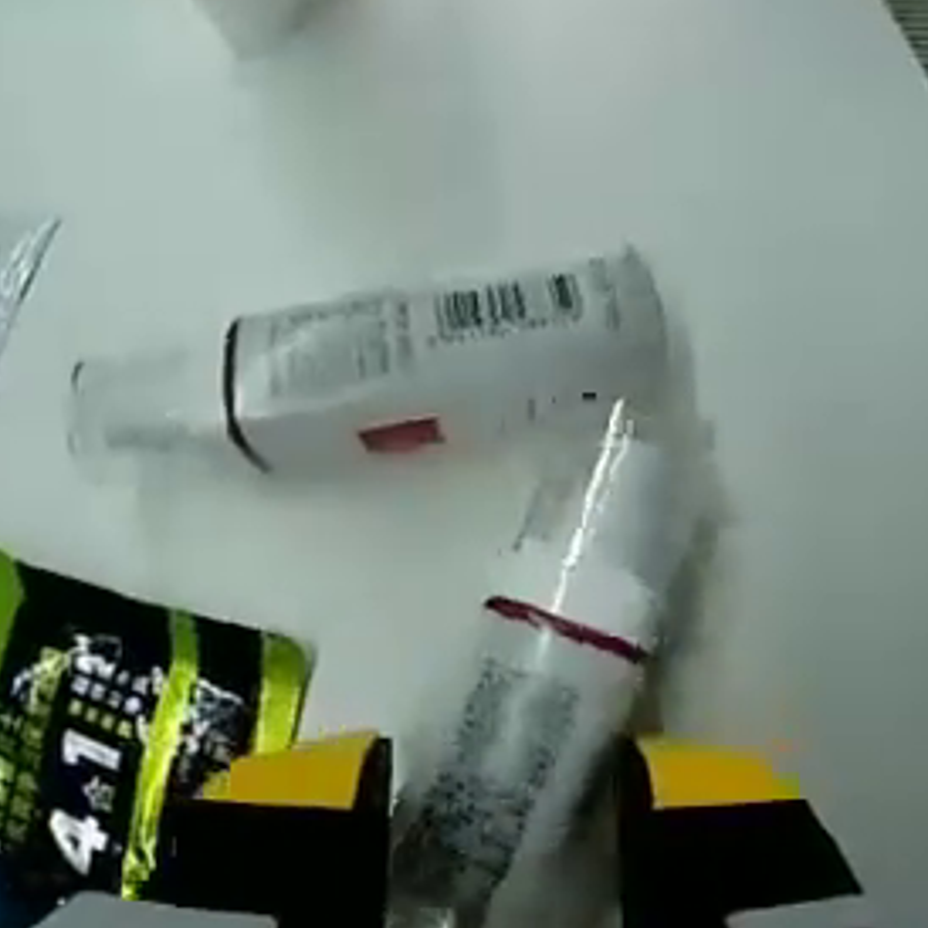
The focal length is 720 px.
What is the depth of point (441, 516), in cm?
14.9
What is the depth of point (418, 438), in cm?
14.3
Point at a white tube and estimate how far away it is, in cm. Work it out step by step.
Position in the image: (441, 367)
Edges: (354, 297), (380, 455)
Apparent size = √((380 − 354)² + (455 − 297)²) = 160 px
Real size ≈ 3.1 cm
Distance from the camera = focal length × real size / apparent size = 720 × 3.1 / 160 = 13.9 cm
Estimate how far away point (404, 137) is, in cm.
18.9
